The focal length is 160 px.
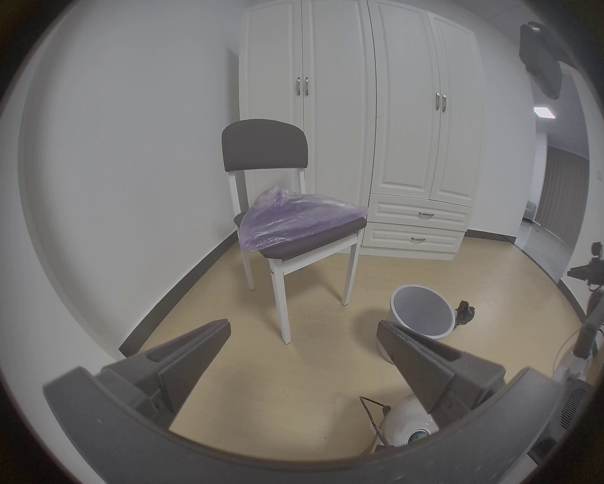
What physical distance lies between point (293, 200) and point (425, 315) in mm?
665

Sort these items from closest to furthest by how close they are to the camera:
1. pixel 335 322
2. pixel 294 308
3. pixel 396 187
pixel 335 322 → pixel 294 308 → pixel 396 187

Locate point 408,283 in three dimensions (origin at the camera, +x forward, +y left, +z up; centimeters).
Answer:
(85.3, -64.0, -24.0)

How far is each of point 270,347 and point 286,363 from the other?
9.1 centimetres

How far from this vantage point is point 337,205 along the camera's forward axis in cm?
54.4

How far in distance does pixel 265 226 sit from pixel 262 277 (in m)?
0.61

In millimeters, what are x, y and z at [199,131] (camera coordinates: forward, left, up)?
(761, 616, 673)

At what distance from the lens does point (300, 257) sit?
431mm

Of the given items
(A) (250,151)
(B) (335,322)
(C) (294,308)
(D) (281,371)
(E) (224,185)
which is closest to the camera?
(D) (281,371)

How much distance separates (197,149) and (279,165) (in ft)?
1.91

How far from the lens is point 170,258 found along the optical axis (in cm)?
69.5

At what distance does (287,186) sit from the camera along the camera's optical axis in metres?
0.98

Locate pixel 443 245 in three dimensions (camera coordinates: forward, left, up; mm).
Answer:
(956, -1030, -21)

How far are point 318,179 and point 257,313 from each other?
2.618ft

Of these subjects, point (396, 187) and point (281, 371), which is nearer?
point (281, 371)

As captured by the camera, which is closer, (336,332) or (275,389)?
(275,389)

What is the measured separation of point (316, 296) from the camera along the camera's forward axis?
806mm

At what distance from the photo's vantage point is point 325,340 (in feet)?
1.93

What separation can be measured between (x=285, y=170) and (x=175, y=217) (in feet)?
2.21

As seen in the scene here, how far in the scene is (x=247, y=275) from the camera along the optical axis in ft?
2.62

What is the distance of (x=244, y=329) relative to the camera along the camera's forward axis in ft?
2.08

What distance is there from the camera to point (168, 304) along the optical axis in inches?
26.09

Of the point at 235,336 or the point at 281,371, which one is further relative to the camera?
the point at 235,336
